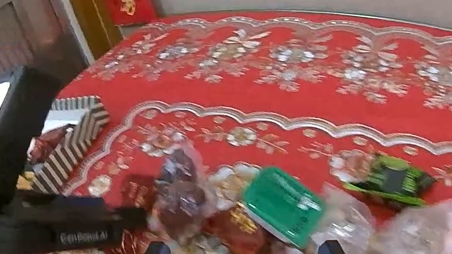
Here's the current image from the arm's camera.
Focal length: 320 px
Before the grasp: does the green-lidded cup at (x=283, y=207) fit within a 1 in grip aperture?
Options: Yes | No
No
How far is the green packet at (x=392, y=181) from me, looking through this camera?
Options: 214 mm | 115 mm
214 mm
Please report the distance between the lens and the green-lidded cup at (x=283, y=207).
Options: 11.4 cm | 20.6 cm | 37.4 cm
20.6 cm
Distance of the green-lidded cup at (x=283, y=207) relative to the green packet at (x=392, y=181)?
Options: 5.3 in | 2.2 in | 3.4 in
3.4 in
